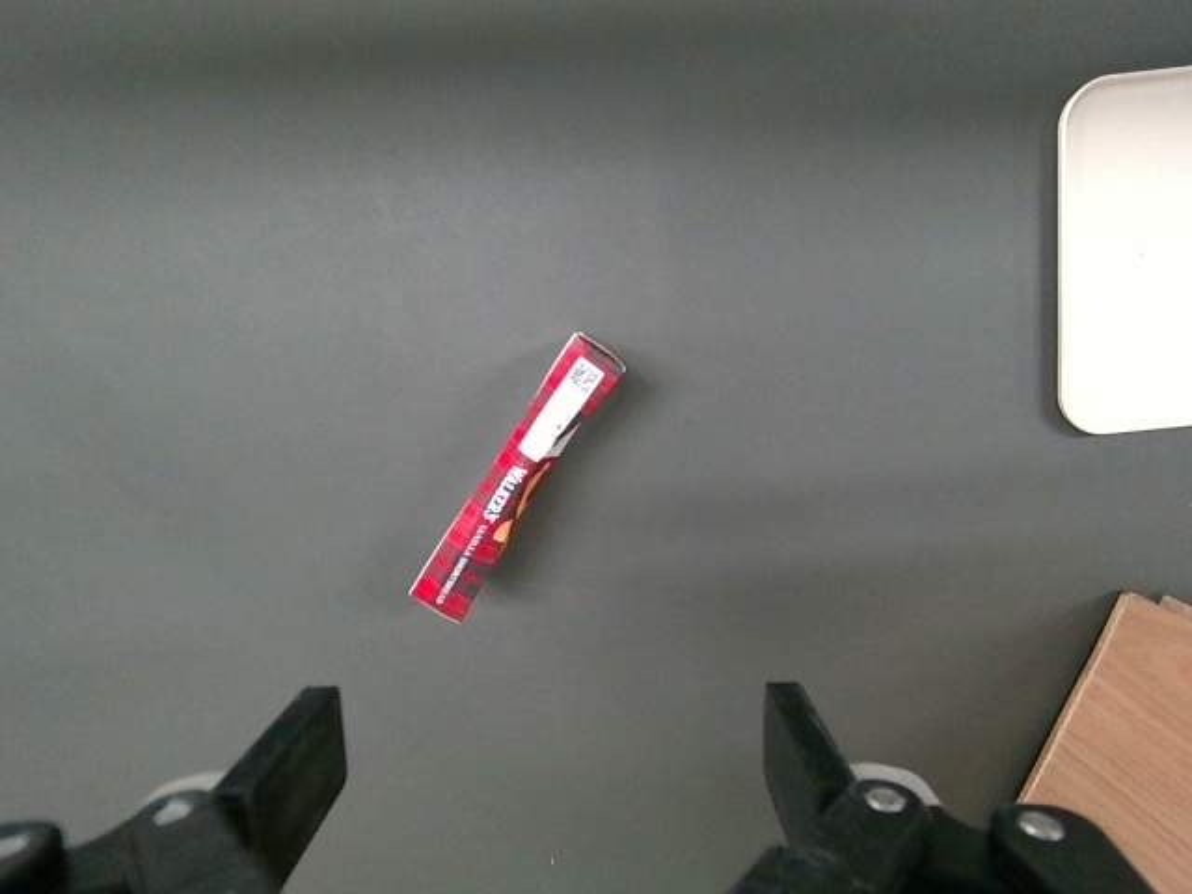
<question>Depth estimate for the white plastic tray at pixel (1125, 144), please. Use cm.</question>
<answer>Somewhere near 52.9 cm.</answer>
